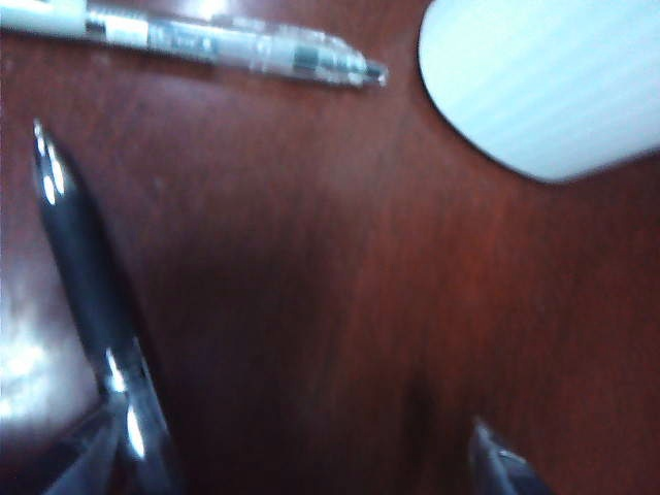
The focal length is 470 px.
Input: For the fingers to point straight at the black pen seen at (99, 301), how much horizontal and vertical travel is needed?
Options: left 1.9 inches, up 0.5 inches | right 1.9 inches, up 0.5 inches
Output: left 1.9 inches, up 0.5 inches
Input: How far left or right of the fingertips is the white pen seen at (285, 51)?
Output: left 0.3 inches
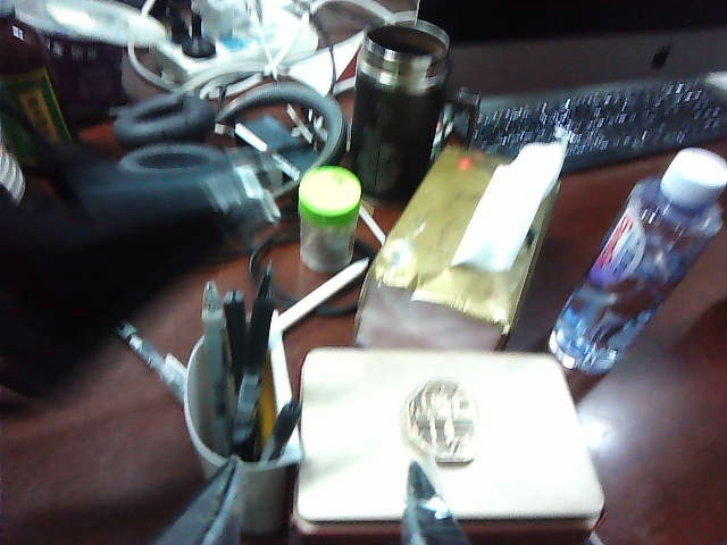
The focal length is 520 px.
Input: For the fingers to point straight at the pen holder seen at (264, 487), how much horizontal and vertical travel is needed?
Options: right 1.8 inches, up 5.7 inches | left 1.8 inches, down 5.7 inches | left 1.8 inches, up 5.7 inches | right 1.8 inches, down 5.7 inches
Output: left 1.8 inches, down 5.7 inches
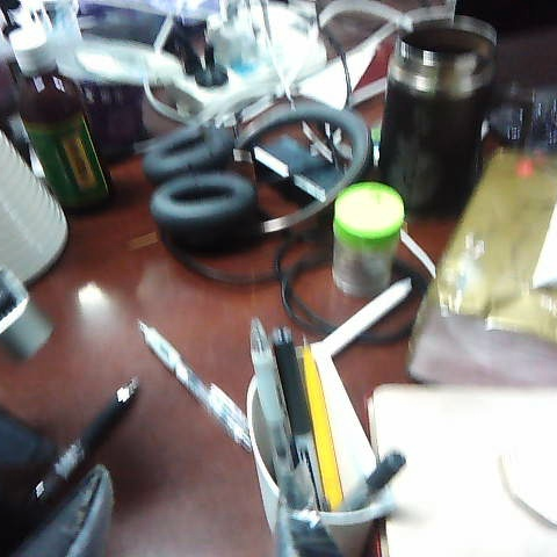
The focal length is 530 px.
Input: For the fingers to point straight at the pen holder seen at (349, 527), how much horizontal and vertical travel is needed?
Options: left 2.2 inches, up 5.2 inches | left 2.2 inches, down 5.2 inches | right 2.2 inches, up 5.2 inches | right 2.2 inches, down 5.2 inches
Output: right 2.2 inches, down 5.2 inches
